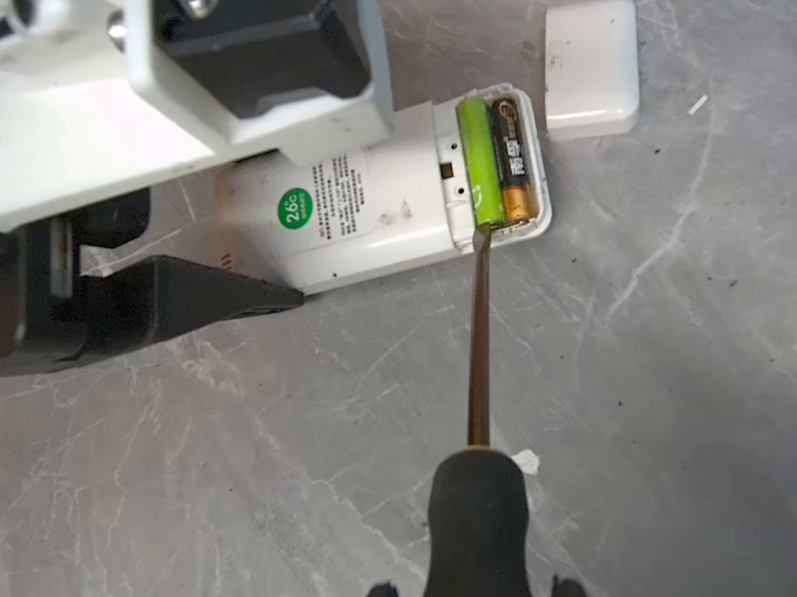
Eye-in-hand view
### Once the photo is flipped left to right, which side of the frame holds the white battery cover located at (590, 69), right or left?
Left

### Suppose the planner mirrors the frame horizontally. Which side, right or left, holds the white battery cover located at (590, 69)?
Left

